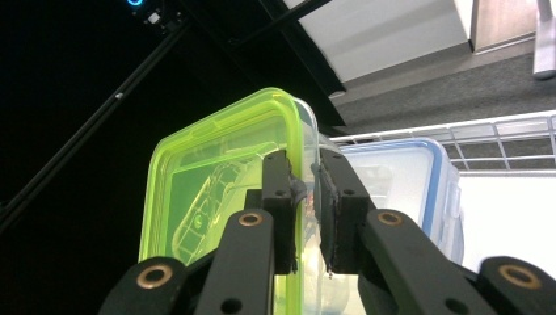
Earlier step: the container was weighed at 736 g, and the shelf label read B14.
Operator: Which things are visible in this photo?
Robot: The photo shows a black gripper, a container with a bright green lid, a clear container with a blue rim, a white wire rack or basket, and a grey surface.
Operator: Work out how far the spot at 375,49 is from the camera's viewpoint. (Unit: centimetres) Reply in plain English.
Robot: It's 167.5 cm away.
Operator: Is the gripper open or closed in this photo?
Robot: The gripper's fingers are nearly closed, with the edge of a container between them.
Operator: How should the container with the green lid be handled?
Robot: Grip the rim gently but securely.
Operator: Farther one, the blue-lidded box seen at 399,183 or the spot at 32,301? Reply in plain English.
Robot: The spot at 32,301 is further away.
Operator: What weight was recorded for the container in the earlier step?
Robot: The recorded weight of the container was 736 g.
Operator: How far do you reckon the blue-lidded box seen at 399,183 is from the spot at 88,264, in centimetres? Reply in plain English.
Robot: Just about 113.3 cm.
